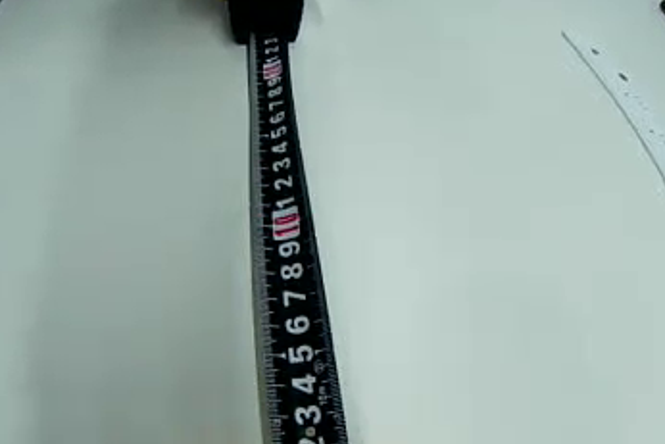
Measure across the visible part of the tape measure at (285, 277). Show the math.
Real span ~ 2.4 cm
Endpoints: (254, 281), (319, 273)
Span in the image = sqrt((319 - 254)**2 + (281 - 273)**2) = 65 px
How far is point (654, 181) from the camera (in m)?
0.200
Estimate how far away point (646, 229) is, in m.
0.182
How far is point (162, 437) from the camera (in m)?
0.129
